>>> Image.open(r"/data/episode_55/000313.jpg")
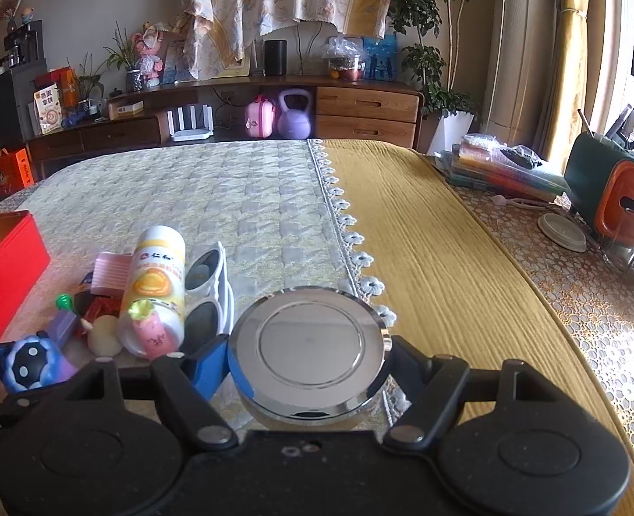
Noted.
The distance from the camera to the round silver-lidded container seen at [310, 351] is 0.108 meters.
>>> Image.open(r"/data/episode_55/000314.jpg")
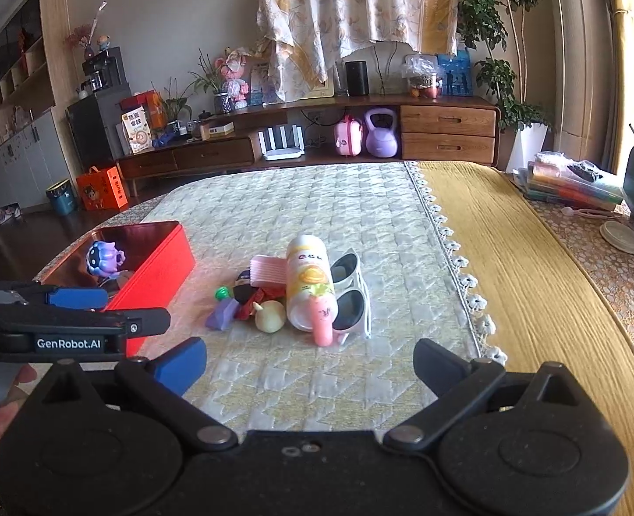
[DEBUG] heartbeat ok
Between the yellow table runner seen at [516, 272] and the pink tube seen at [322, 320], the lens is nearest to the pink tube.
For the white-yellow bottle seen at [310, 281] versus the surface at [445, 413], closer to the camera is the surface at [445, 413].
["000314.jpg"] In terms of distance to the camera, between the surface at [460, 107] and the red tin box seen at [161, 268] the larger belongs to the surface at [460, 107].
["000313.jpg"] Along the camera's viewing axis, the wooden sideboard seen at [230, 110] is 1.754 meters out.
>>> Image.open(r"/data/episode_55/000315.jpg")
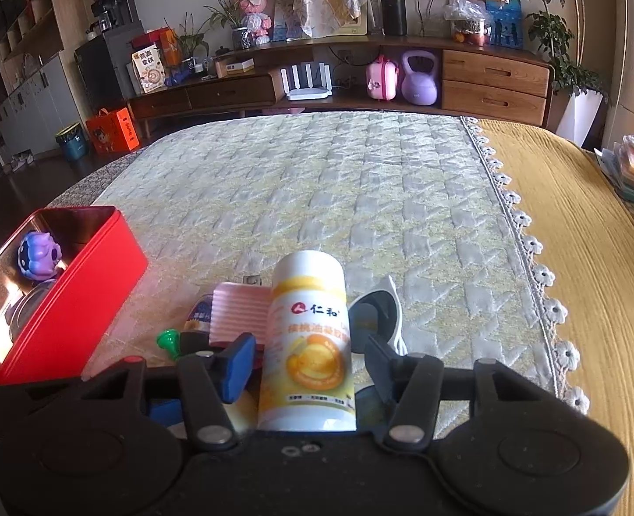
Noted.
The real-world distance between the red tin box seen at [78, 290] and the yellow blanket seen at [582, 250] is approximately 0.411 meters.
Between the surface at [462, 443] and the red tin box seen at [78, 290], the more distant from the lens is the red tin box seen at [78, 290].
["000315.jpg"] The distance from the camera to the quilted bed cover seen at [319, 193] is 0.314 meters.
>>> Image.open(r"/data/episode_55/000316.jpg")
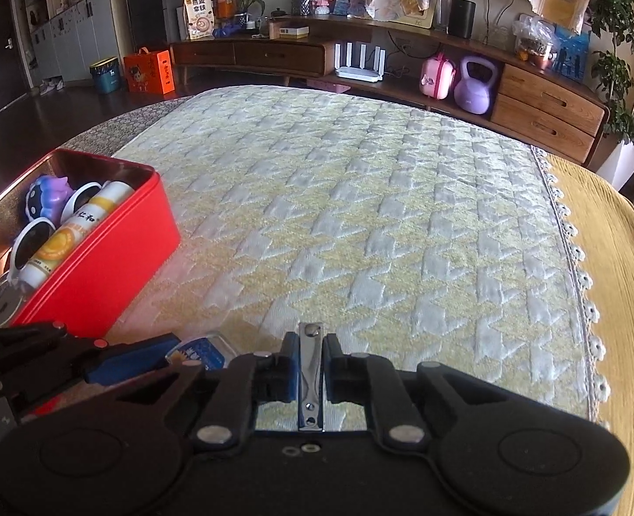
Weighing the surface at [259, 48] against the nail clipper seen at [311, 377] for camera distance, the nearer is the nail clipper seen at [311, 377].
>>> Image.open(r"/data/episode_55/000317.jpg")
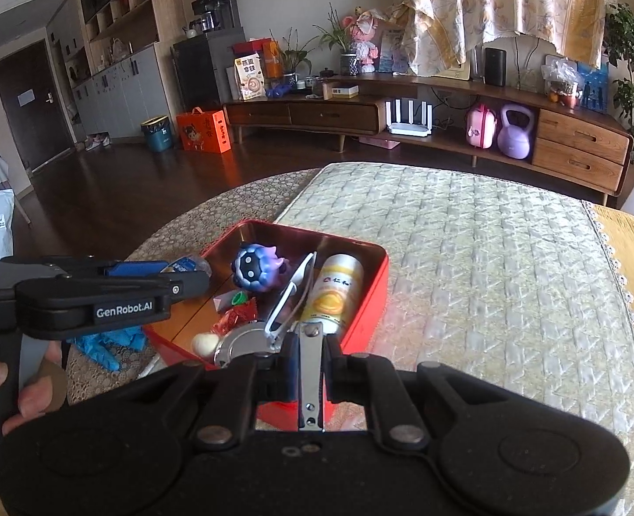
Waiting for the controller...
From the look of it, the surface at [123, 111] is 2.818 meters from the camera.
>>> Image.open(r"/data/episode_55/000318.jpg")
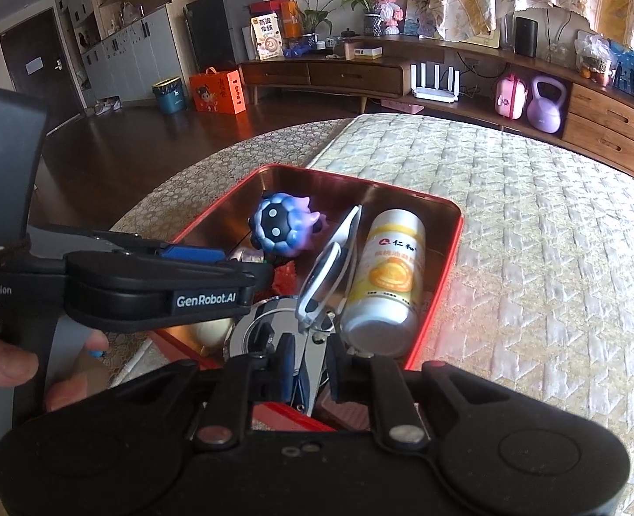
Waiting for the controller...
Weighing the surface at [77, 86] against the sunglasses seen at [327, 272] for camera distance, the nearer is the sunglasses seen at [327, 272].
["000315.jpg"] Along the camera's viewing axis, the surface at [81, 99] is 1.966 meters out.
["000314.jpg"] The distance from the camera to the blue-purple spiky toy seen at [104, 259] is 0.375 meters.
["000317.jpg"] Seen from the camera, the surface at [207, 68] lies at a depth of 1.960 meters.
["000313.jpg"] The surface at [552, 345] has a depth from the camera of 0.213 meters.
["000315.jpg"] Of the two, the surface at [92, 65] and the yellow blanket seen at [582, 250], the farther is the surface at [92, 65].
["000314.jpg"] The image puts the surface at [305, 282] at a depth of 0.285 meters.
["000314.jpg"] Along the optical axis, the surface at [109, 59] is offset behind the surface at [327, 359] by 1.537 meters.
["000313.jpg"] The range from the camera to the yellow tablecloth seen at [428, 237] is 0.331 meters.
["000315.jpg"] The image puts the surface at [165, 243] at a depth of 0.290 meters.
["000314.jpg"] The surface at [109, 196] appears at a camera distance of 2.045 meters.
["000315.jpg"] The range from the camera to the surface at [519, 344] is 0.173 meters.
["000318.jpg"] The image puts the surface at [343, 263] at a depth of 0.208 meters.
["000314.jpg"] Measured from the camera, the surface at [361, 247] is 0.403 meters away.
